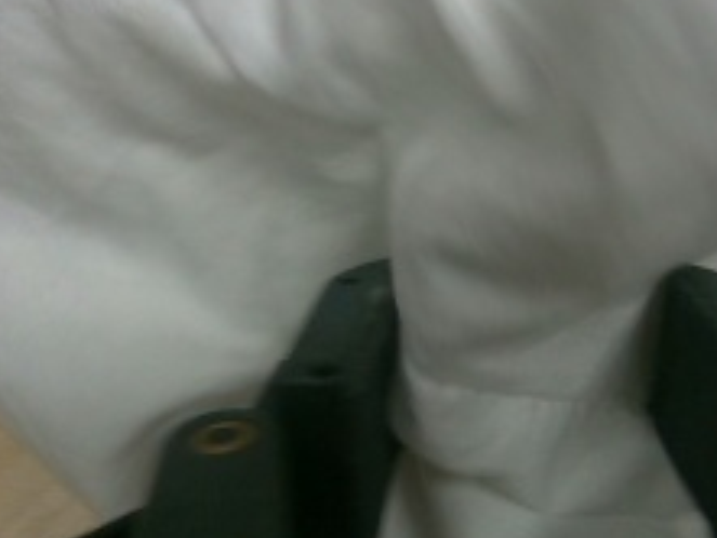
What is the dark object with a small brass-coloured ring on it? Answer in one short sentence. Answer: It is part of the gripper.
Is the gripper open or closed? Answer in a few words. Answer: Partly open, around some material.
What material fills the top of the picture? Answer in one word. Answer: Fabric
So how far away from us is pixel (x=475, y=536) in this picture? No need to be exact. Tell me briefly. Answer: Approximately 89 mm.
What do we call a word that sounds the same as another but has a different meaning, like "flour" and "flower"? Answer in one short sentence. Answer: Such a word is called a homophone.
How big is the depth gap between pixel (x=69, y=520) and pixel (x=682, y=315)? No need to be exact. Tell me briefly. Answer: Around 28 mm deeper.
